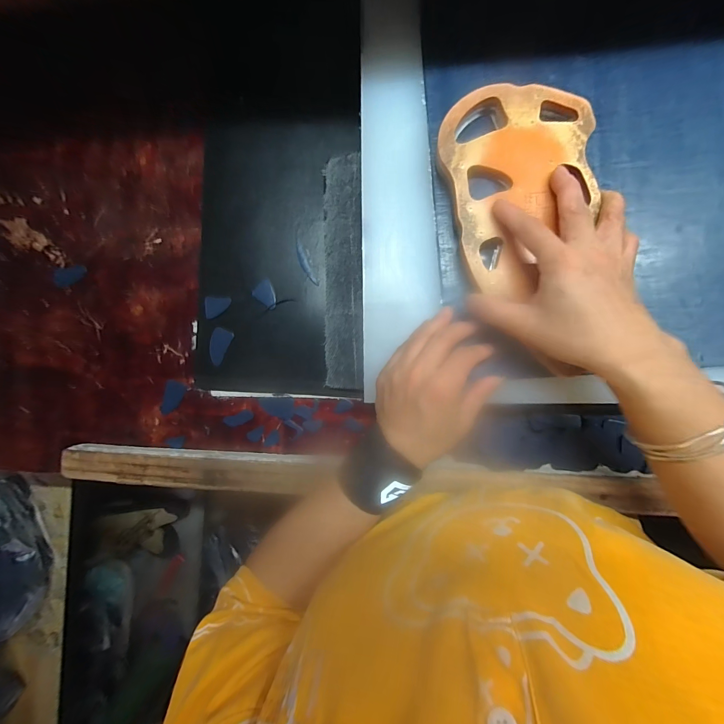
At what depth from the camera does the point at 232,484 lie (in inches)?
13.74

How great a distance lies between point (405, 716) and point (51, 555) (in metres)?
0.780

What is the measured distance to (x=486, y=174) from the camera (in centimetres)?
26.7

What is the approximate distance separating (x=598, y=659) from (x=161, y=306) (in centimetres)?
44.9

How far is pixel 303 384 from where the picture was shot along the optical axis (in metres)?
0.356

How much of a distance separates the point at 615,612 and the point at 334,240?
0.342 m

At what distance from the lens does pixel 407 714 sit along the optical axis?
0.151 metres

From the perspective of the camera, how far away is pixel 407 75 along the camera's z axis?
30.0cm

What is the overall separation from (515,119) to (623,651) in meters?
0.340

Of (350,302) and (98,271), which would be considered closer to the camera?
(350,302)

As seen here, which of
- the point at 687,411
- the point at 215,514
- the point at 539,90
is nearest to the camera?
the point at 687,411

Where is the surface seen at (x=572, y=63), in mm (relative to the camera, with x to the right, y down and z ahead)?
(179, -254, 281)

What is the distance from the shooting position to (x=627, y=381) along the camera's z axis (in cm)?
20.9

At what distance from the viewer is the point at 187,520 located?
42.20 inches

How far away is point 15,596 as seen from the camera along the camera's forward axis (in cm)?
56.5

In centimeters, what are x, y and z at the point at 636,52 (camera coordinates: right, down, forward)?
(22.7, -25.5, 27.3)

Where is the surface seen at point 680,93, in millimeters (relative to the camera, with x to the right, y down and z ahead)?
(261, -220, 271)

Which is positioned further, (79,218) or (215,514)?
(215,514)

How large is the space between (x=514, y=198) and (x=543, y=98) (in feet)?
0.269

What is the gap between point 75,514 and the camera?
632 millimetres

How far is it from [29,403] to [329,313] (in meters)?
0.371

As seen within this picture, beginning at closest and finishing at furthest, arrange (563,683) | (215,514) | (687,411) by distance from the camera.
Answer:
(563,683)
(687,411)
(215,514)

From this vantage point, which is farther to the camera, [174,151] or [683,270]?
[174,151]
